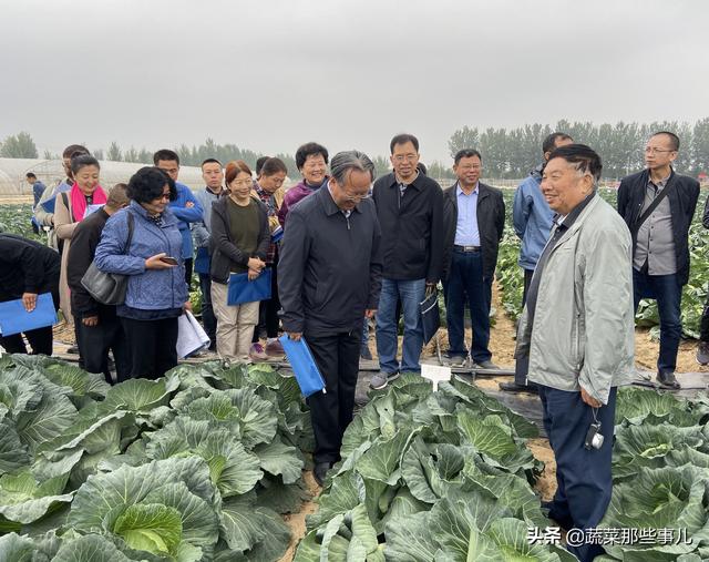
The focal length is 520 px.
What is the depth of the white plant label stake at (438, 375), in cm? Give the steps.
Opposite edges: (420, 374), (451, 374)
True size ≈ 21.9 cm
Size in the image = 451 - 420 = 31 px
Distance from the camera = focal length × true size / size in the image = 520 × 21.9 / 31 = 367.4 cm
